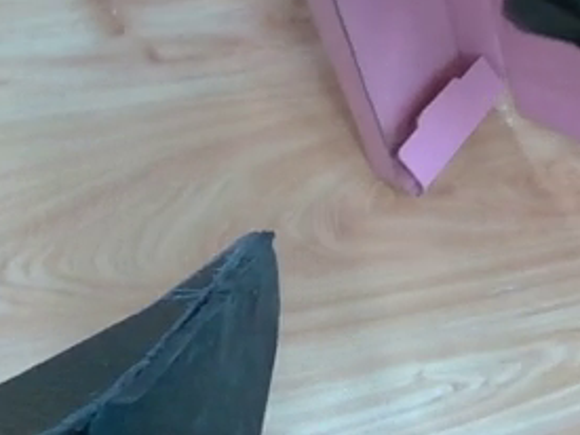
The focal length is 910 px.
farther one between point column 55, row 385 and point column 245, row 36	Point column 245, row 36.
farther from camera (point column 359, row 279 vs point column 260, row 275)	Point column 359, row 279.
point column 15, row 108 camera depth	41 centimeters.
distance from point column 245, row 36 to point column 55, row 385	36 centimeters.
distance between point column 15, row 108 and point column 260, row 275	30 centimeters.
